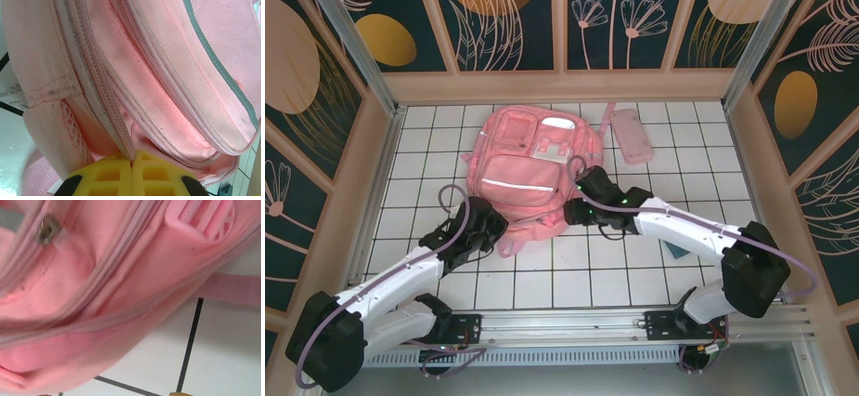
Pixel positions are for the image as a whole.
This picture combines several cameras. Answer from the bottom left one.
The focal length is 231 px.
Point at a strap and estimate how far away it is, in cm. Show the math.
Location: (246, 289)
Endpoints: (243, 304), (244, 276)
Size in pixels = sqrt((244 - 243)**2 + (304 - 276)**2) = 28 px
Physical size ~ 2.2 cm
Depth = focal length * physical size / size in pixels = 231 * 2.2 / 28 = 18.2 cm
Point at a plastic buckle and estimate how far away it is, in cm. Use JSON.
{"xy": [201, 210], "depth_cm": 12.9}
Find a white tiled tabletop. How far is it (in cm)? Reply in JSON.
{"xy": [222, 365], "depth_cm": 17.6}
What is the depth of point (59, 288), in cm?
13.8
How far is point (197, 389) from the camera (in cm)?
18.1
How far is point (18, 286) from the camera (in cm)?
14.2
